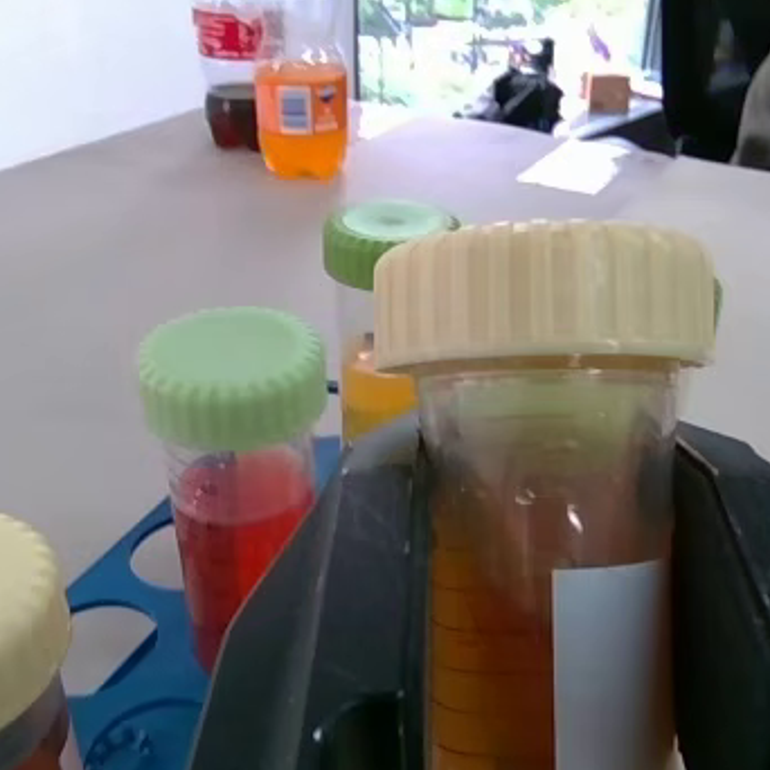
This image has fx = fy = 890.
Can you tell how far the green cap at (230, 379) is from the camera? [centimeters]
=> 15.5
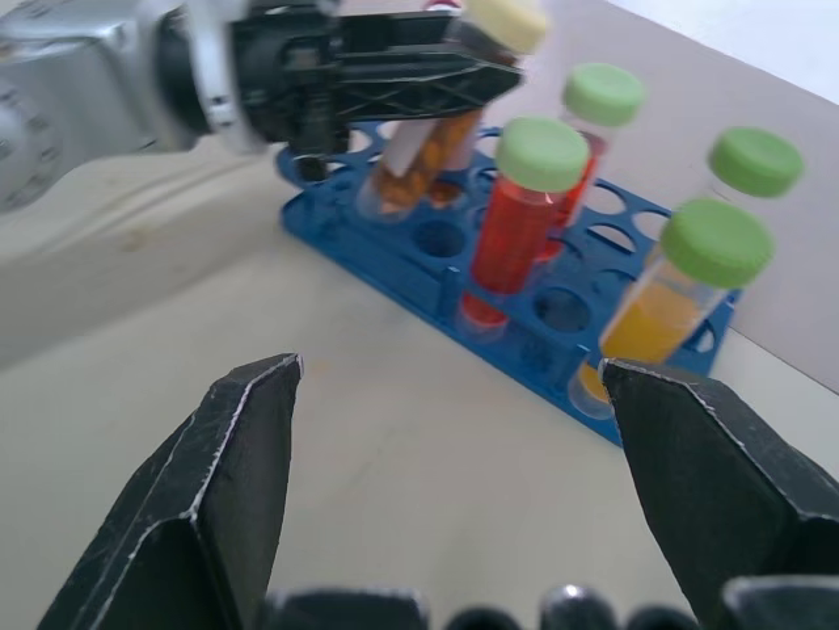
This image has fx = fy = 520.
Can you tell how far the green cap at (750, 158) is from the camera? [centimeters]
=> 20.6
